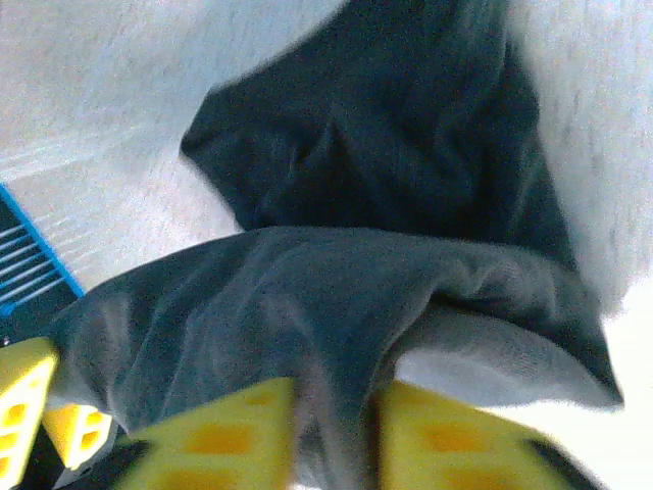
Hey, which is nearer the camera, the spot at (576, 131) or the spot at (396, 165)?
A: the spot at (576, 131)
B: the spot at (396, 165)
A
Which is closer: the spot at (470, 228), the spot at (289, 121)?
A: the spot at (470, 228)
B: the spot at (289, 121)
A
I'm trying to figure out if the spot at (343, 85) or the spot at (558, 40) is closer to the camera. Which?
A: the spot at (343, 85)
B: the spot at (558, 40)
B
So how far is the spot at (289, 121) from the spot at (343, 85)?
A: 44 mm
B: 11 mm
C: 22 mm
A
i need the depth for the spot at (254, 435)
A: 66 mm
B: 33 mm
A
